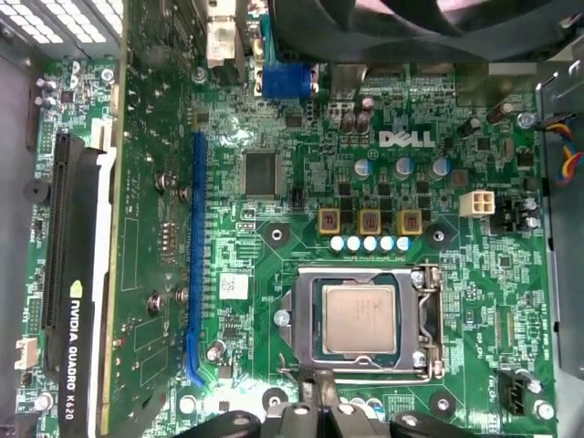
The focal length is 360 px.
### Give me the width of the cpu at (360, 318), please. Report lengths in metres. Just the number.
0.032

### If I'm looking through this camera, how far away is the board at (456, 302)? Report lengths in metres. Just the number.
0.164

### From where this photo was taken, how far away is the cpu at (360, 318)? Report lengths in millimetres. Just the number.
159

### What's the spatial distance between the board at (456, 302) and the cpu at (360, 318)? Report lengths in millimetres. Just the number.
46

